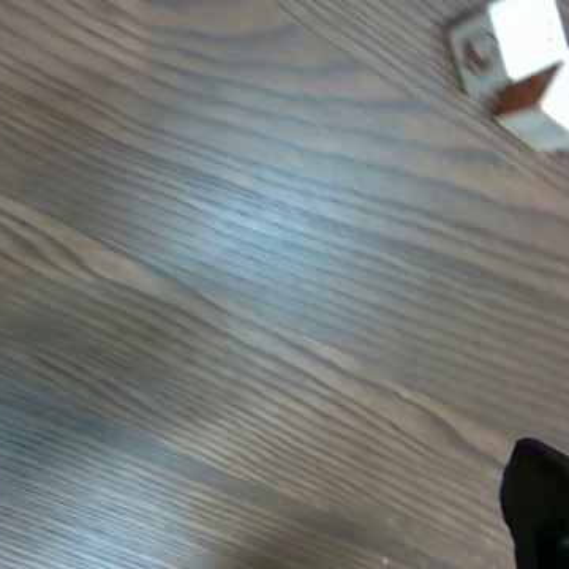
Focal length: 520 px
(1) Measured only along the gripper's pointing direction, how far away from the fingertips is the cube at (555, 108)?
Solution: 15.6 cm
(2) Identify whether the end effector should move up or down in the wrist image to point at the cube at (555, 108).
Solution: up
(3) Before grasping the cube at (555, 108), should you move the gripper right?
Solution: yes
